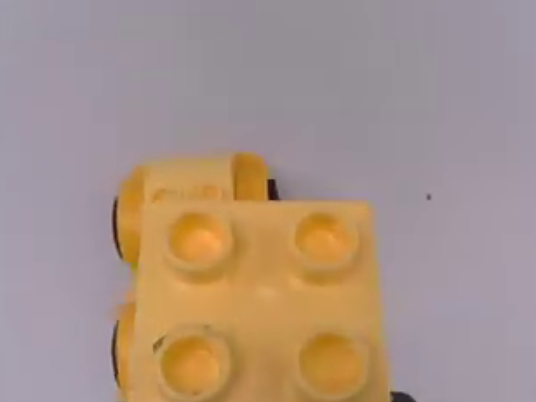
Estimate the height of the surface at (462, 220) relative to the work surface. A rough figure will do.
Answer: About 0 millimetres.
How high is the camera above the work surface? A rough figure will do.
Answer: About 261 millimetres.
